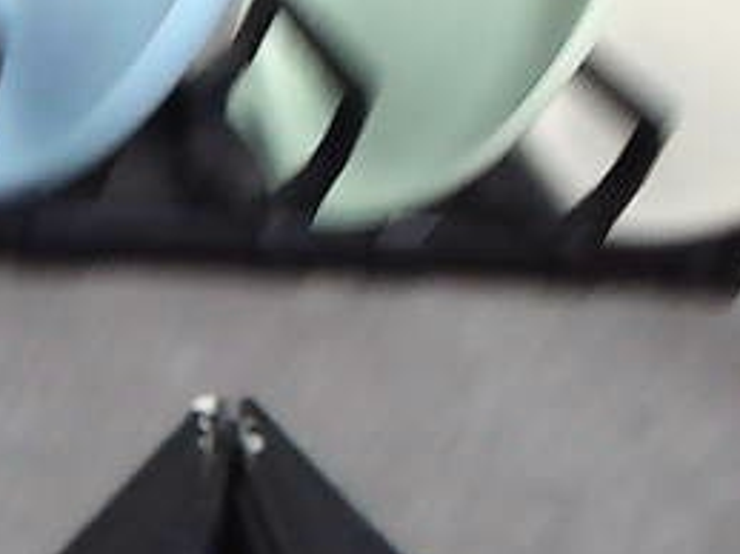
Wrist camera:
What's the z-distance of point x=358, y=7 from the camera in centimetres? 52.4
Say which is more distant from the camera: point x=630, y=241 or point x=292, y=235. point x=630, y=241
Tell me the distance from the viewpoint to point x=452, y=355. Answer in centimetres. 47.0
